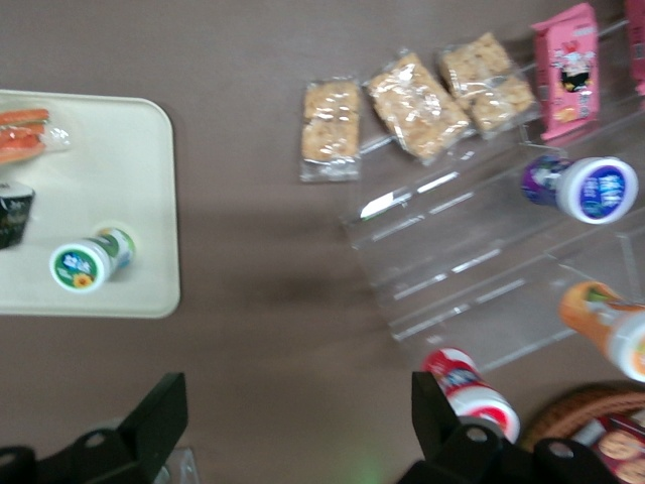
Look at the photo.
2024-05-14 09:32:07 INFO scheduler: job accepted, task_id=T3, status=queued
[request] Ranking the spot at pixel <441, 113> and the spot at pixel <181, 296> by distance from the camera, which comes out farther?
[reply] The spot at pixel <181, 296>
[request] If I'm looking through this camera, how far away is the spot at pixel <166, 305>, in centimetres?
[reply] ~50.0 cm
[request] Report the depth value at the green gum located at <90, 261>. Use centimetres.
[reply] ~39.7 cm
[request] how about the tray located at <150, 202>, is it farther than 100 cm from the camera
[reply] No
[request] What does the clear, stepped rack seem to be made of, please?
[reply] Transparent plastic
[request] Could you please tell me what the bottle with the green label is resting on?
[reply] On the pale tray
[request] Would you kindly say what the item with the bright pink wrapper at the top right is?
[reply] A packaged snack
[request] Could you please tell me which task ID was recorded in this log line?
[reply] The recorded task ID is T3.
